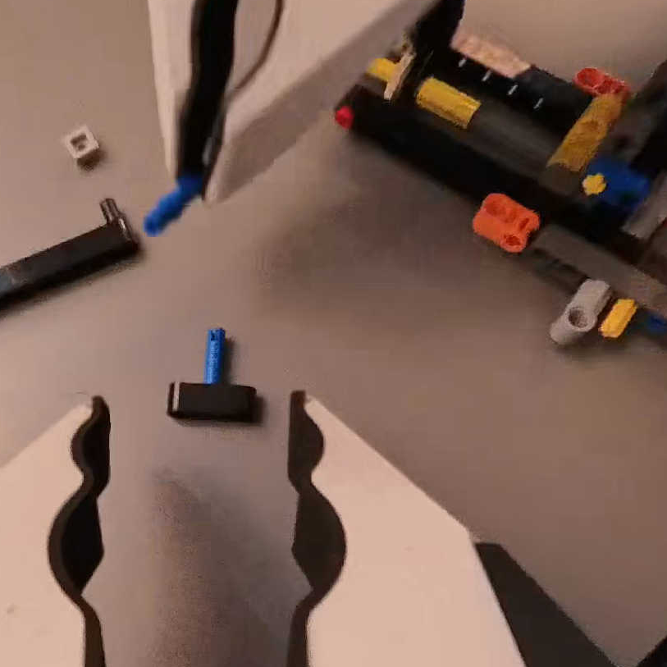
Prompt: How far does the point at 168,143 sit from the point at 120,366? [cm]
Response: 5.8 centimetres

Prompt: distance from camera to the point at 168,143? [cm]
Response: 15.2 centimetres

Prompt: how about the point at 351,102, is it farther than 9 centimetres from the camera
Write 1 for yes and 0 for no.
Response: 1

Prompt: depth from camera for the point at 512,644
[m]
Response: 0.077 metres

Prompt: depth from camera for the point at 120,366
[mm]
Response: 175 millimetres

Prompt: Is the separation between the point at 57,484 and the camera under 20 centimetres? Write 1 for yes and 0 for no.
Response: 1

